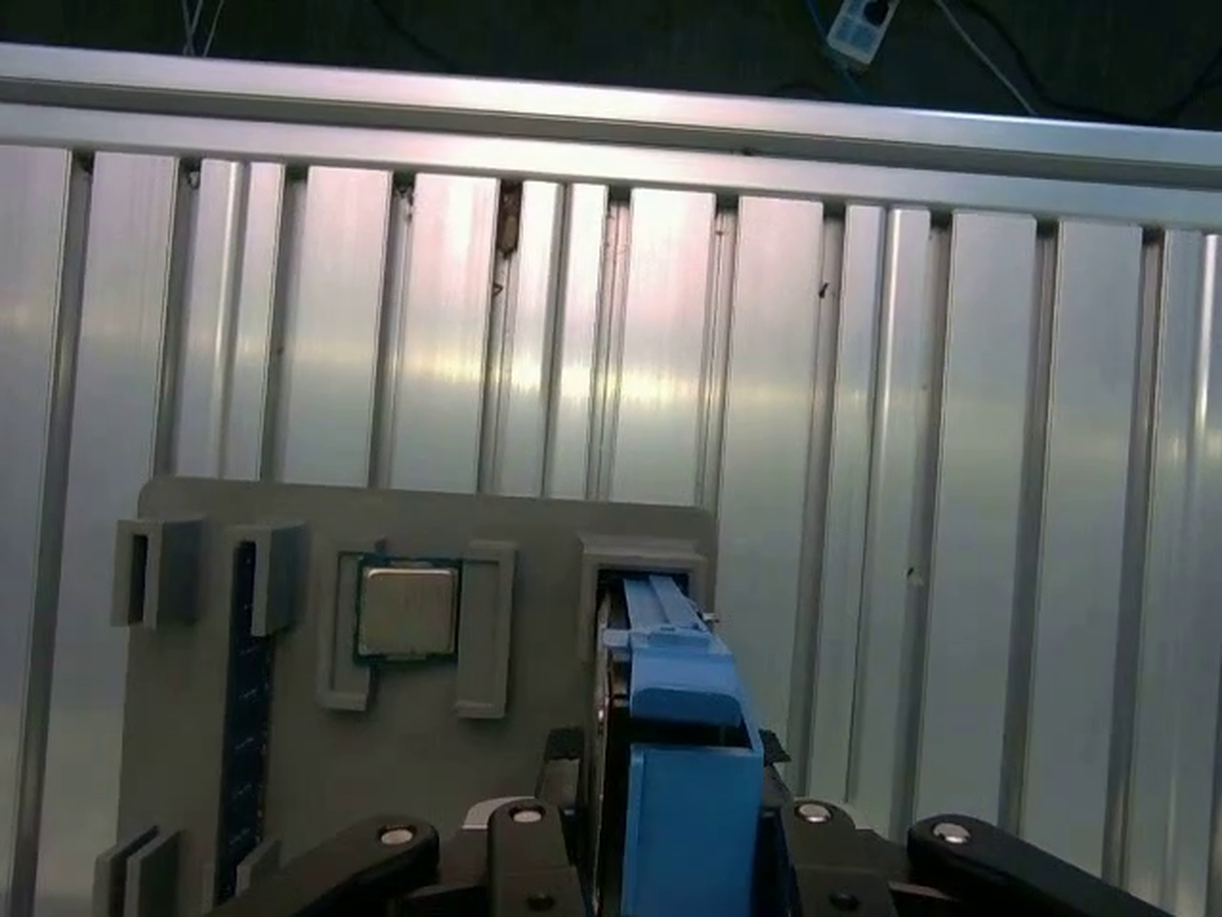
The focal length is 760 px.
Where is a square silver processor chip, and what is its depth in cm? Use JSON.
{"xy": [409, 600], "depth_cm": 25.8}
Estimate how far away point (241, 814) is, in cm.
25.1
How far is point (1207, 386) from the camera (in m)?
0.279
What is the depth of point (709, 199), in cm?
27.9
